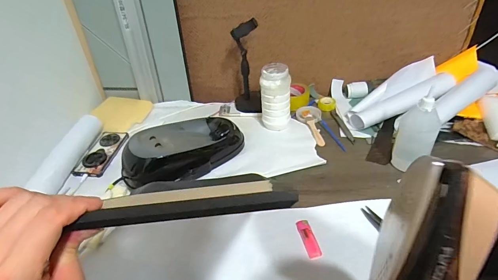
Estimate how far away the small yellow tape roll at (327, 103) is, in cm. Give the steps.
Opposite edges: (316, 103), (335, 103)
Real size parallel to the image plane ≈ 5.7 cm
Size in pixels = 335 − 316 = 19 px
Focal length ≈ 310 px
Depth = focal length × real size / size in pixels = 310 × 5.7 / 19 = 93.0 cm
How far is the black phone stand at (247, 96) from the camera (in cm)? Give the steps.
Opposite edges: (243, 22), (248, 113)
Real size parallel to the image plane ≈ 26.6 cm
Size in pixels = √((248 − 243)² + (113 − 22)²) = 91 px
Depth = focal length × real size / size in pixels = 310 × 26.6 / 91 = 90.6 cm
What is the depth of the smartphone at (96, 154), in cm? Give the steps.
Opposite edges: (71, 174), (127, 133)
Real size parallel to the image plane ≈ 18.4 cm
Size in pixels = √((127 − 71)² + (174 − 133)²) = 69 px
Depth = focal length × real size / size in pixels = 310 × 18.4 / 69 = 82.7 cm
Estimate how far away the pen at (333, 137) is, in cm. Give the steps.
Opposite edges: (320, 120), (346, 151)
Real size parallel to the image plane ≈ 10.5 cm
Size in pixels = √((346 − 320)² + (151 − 120)²) = 40 px
Depth = focal length × real size / size in pixels = 310 × 10.5 / 40 = 81.4 cm
